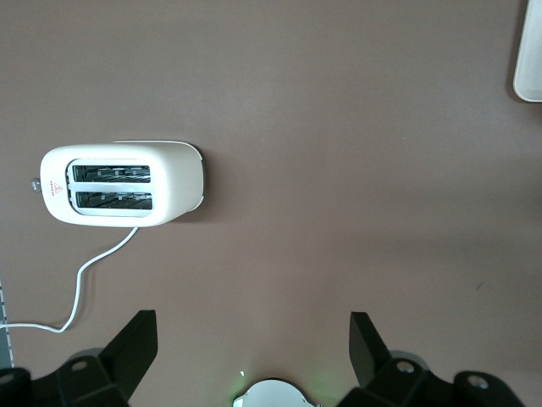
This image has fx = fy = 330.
Q1. Please verify whether the lens is less than 0.2 metres from the spot at 304,119. True or false?
A1. false

Q2. closest to cam between the spot at 201,121 and the toaster at pixel 123,184?
A2. the toaster at pixel 123,184

Q3. Checking: how far is the spot at 146,308 from my camera right now, in m?
A3. 0.723 metres

Q4. Check whether the spot at 514,20 lies at a greater depth than the spot at 102,22. True or false?
A4. false

Q5. What's the camera's distance to the spot at 501,186, in m?
A5. 0.581 metres

